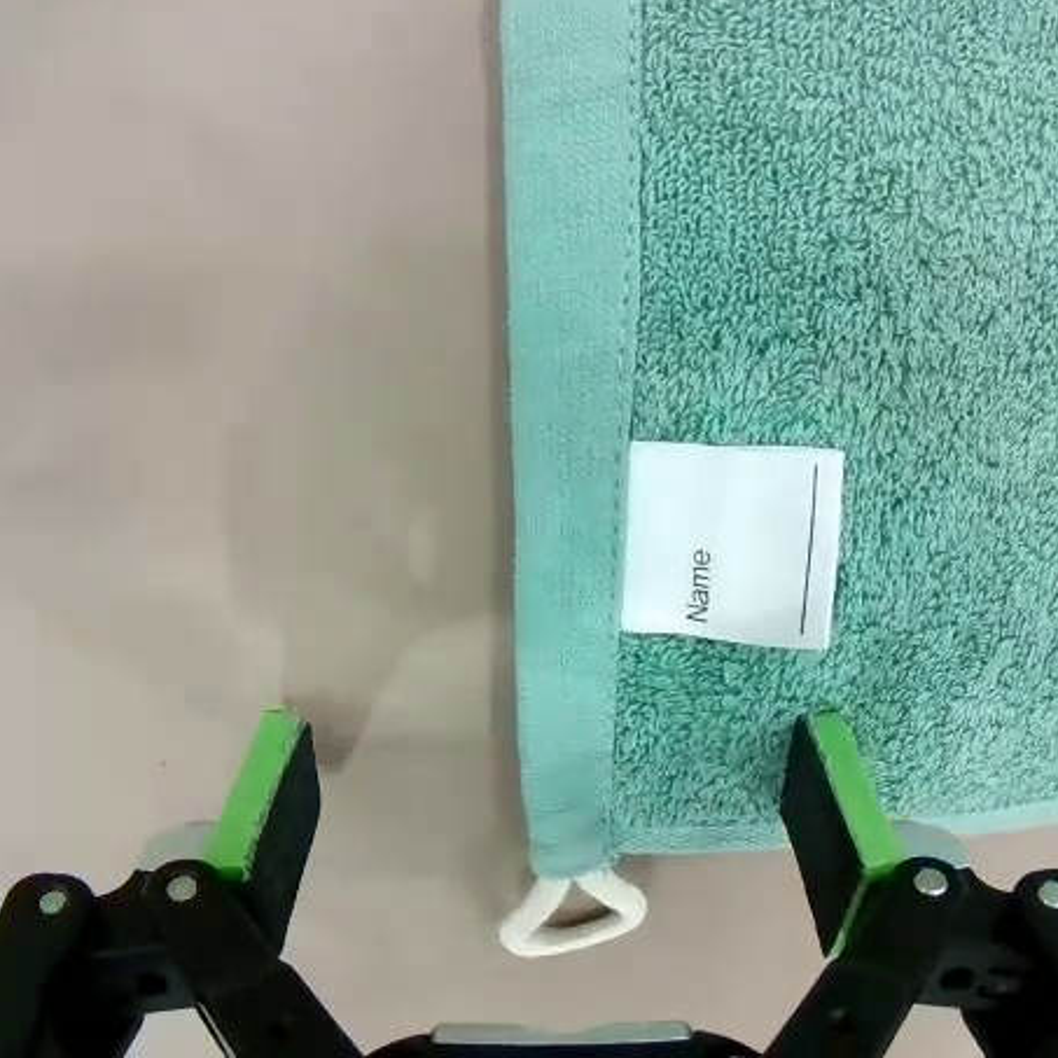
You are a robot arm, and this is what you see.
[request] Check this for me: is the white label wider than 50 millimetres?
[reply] nope
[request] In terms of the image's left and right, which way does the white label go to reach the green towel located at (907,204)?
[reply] right
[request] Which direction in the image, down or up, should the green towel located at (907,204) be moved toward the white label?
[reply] down
